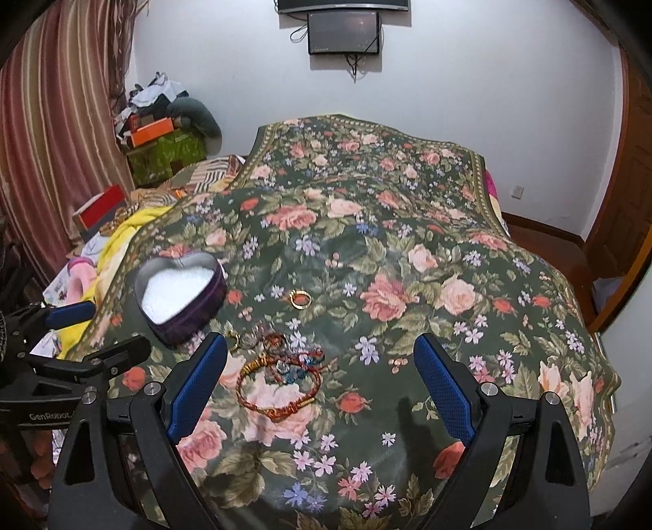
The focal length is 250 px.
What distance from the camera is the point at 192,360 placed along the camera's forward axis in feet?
0.281

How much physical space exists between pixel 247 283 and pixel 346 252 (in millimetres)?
113

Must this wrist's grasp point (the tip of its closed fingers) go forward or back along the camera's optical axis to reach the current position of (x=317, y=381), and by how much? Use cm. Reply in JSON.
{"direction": "forward", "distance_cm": 5.3}

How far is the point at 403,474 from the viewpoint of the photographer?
107 millimetres

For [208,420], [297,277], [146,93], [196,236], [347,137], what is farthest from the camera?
[146,93]

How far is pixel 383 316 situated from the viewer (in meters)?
0.222

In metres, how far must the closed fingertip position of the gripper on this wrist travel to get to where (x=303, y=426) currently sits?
0.078

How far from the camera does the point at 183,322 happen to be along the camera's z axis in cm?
20.0

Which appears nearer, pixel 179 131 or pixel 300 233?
pixel 300 233

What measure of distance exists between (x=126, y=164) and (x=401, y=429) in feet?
6.505

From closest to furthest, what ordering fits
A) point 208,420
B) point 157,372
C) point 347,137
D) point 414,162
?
point 208,420 → point 157,372 → point 414,162 → point 347,137

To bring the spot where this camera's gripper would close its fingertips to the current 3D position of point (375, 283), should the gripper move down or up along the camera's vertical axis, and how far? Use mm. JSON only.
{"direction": "up", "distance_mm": 22}

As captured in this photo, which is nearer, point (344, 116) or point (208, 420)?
point (208, 420)

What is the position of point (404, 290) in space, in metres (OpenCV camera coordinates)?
(0.087, 0.020, 0.241)

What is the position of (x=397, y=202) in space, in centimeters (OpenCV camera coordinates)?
(14.6, -12.4, 43.5)

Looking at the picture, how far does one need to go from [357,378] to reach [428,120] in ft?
4.978

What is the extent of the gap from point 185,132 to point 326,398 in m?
1.774

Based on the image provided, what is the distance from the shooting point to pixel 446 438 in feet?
0.367

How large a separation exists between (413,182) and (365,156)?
14.9 cm

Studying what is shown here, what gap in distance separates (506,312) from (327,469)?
0.591 feet

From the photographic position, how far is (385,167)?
616 mm

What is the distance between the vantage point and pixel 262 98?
1.305 meters

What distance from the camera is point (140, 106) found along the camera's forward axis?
1.038 m

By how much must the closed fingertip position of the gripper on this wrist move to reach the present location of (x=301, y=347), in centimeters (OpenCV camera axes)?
(-1.5, 2.9, 7.8)

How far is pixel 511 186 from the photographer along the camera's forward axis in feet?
4.131

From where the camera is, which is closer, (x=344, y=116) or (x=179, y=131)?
(x=344, y=116)

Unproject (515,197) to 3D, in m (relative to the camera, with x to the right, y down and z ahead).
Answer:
(1.366, -0.503, 1.293)
